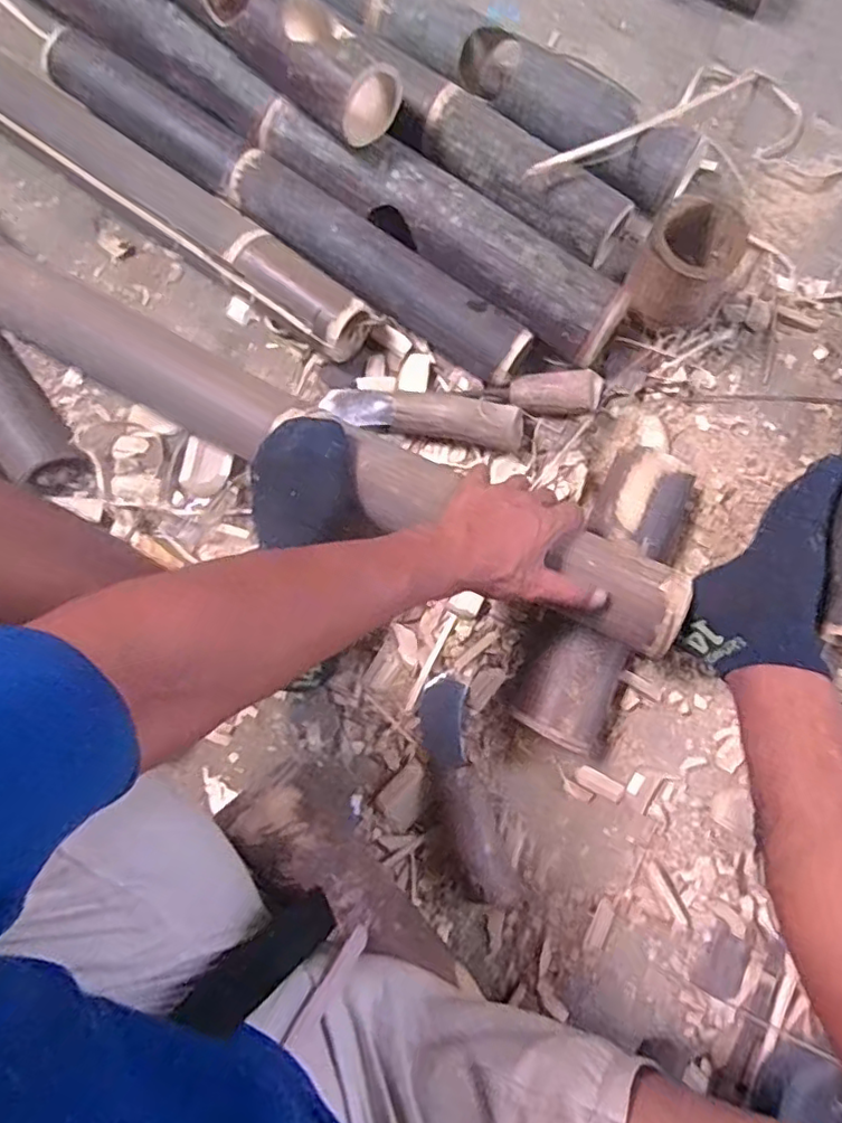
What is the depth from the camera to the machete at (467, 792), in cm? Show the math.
Edge pixels: (434, 678), (495, 908)
Real span parallel to the image plane ~ 21.3 cm
Apparent span = sqrt((495 - 434)**2 + (908 - 678)**2) = 238 px
Focal length ~ 650 px
Depth = focal length * real span / apparent span = 650 * 21.3 / 238 = 58.2 cm
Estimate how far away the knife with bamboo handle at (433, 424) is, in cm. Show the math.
Edge pixels: (324, 396), (524, 432)
Real span parallel to the image plane ~ 19.9 cm
Apparent span = sqrt((524 - 324)**2 + (432 - 396)**2) = 203 px
Depth = focal length * real span / apparent span = 650 * 19.9 / 203 = 63.7 cm
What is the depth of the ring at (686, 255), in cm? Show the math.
Edge pixels: (718, 198), (650, 330)
Real span parallel to the image plane ~ 14.6 cm
Apparent span = sqrt((718 - 650)**2 + (330 - 198)**2) = 148 px
Depth = focal length * real span / apparent span = 650 * 14.6 / 148 = 64.1 cm
